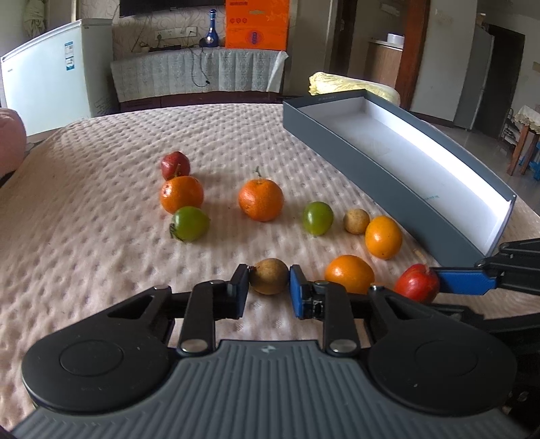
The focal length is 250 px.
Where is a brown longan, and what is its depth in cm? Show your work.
Pixel: (269, 276)
Opposite edges: (269, 258), (269, 295)
Size in pixels = 295 − 258 = 37 px
Actual size ≈ 2.3 cm
Depth = focal length × actual size ÷ size in pixels = 250 × 2.3 ÷ 37 = 15.5 cm
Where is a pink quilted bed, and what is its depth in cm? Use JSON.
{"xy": [101, 216], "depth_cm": 21.0}
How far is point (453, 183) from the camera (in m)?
0.283
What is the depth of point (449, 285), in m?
0.133
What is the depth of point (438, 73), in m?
2.005
